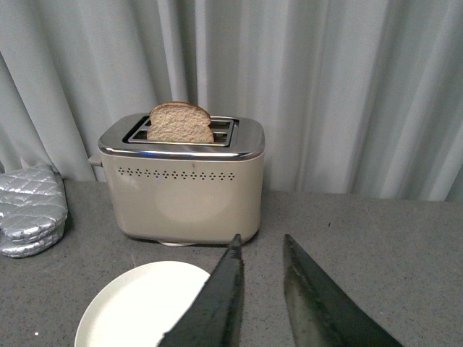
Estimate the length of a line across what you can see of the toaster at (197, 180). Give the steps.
Actual span ≈ 23.6 cm
Edges: (105, 176), (262, 183)
Apparent span = √((262 − 105)² + (183 − 176)²) = 157 px
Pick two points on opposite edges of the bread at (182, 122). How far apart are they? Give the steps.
Actual span ≈ 9.1 cm
Edges: (150, 120), (210, 124)
Apparent span = √((210 − 150)² + (124 − 120)²) = 60 px
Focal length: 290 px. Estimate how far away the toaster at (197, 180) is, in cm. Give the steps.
Distance from the camera = focal length × actual span / apparent span = 290 × 23.6 / 157 = 43.6 cm
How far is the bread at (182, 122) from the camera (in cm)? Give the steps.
Distance from the camera = focal length × actual span / apparent span = 290 × 9.1 / 60 = 44.0 cm
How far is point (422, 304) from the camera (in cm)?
39.7
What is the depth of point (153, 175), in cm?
41.4
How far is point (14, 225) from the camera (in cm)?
47.0
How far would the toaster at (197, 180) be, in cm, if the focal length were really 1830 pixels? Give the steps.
Distance from the camera = focal length × actual span / apparent span = 1830 × 23.6 / 157 = 275.1 cm
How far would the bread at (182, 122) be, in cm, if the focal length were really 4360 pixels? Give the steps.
Distance from the camera = focal length × actual span / apparent span = 4360 × 9.1 / 60 = 661.3 cm
